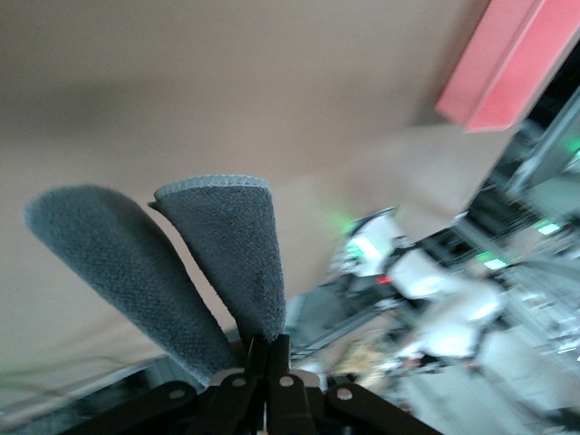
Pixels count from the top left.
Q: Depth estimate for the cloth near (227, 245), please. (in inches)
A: 6.0 inches.
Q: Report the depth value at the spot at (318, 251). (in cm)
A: 99.6 centimetres.
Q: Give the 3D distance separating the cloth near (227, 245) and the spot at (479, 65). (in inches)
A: 32.2 inches.
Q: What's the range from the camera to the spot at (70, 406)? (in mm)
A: 763 millimetres.
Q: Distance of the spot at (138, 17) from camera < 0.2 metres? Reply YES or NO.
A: NO.
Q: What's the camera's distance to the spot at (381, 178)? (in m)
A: 0.939 metres.
